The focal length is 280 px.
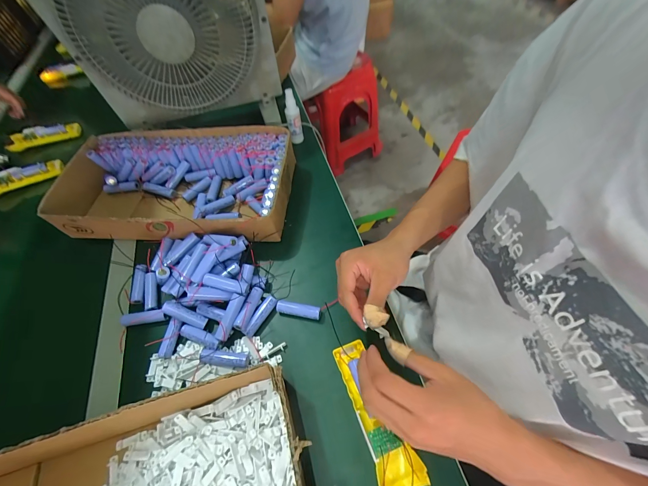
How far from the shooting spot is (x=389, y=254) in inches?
13.32

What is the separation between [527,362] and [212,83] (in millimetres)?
689

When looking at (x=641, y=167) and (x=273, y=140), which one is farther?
(x=273, y=140)

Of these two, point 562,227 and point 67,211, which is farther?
point 67,211

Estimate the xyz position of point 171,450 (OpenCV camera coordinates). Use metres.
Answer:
(-0.180, 0.245, 0.332)

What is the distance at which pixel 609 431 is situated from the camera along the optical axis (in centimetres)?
20.1

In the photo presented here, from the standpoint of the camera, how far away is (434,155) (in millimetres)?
1688

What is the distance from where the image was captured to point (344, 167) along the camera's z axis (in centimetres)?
159.4

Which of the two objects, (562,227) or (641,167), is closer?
(641,167)

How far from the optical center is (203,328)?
0.414 meters

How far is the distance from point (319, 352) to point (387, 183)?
1320mm

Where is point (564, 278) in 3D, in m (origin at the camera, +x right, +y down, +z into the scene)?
(0.199, 0.029, 0.233)

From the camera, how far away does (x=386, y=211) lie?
4.790 feet

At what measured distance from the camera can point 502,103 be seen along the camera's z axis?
1.008ft

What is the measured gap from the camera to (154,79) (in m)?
0.530

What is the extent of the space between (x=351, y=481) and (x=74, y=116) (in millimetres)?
1462

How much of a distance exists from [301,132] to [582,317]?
581mm

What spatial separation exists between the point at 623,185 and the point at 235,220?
1.375 feet

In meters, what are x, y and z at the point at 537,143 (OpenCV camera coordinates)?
(0.185, -0.086, 0.244)

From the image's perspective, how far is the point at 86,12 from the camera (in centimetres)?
43.6

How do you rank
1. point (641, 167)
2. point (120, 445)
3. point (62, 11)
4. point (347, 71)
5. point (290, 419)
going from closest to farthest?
point (641, 167)
point (290, 419)
point (120, 445)
point (62, 11)
point (347, 71)

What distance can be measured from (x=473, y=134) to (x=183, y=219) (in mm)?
437

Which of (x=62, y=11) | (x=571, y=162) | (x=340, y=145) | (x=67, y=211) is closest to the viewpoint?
(x=571, y=162)
